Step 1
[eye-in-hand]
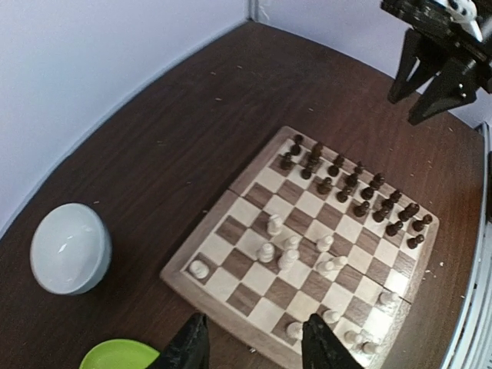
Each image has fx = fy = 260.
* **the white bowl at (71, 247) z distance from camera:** 0.292 meters
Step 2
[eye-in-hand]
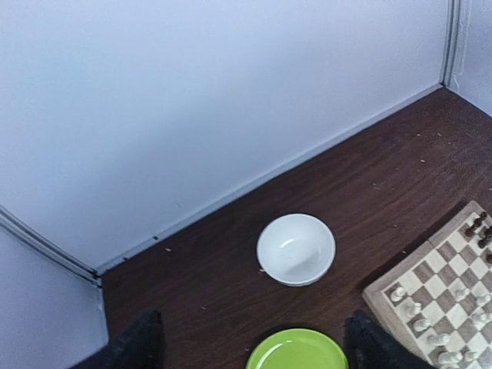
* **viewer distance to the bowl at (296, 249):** 0.427 meters
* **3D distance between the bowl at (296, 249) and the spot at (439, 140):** 0.440 meters
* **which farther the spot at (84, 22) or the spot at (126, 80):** the spot at (126, 80)
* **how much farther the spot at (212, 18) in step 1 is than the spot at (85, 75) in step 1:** 0.189 meters
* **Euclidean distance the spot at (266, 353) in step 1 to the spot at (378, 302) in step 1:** 0.145 meters
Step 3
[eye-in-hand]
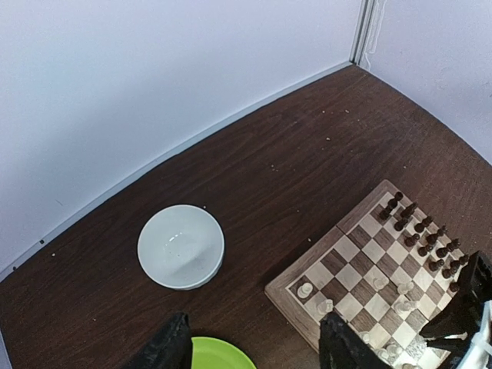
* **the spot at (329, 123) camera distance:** 0.533 meters
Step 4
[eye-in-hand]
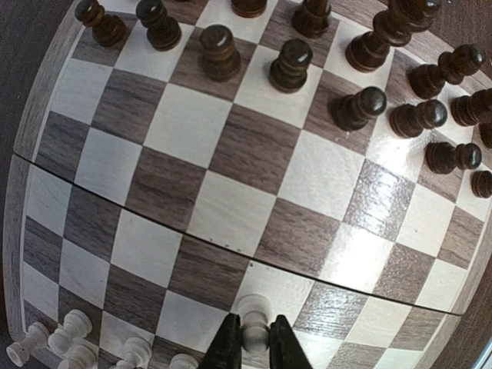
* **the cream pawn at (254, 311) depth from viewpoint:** 0.096 meters
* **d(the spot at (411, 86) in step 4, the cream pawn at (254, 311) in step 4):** 0.125 meters
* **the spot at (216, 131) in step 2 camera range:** 0.466 meters
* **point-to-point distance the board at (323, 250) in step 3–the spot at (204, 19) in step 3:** 0.410 meters
